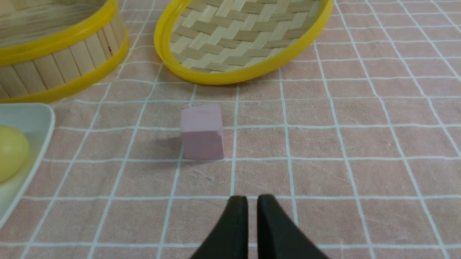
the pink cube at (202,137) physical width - 34 mm.
